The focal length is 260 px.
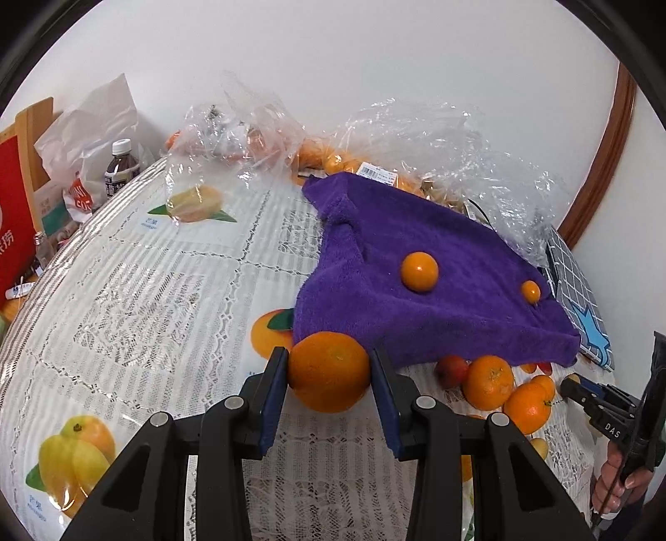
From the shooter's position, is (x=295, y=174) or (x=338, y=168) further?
(x=338, y=168)

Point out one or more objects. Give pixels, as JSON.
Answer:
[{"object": "bottle", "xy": [121, 166]}, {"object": "purple towel", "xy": [437, 283]}]

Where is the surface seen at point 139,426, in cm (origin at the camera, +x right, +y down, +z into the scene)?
(-9.4, 6.8, 8.6)

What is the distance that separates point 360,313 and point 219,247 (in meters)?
0.124

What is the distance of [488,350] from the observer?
0.176 m

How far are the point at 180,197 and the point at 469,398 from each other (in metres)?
0.289

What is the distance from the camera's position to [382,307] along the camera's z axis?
143 millimetres

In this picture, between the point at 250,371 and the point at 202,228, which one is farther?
the point at 202,228

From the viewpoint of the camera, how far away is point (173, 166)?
19.2 centimetres

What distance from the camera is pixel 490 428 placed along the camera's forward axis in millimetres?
60

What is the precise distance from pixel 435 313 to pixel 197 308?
0.496ft

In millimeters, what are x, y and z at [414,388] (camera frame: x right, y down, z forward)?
(31, 36, 84)

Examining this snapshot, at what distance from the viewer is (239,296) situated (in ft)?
0.533

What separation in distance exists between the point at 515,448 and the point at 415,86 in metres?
0.518

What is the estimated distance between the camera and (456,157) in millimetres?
369

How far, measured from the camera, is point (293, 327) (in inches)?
6.13

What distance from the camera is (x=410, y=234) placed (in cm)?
29.4

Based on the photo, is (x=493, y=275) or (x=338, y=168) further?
(x=338, y=168)
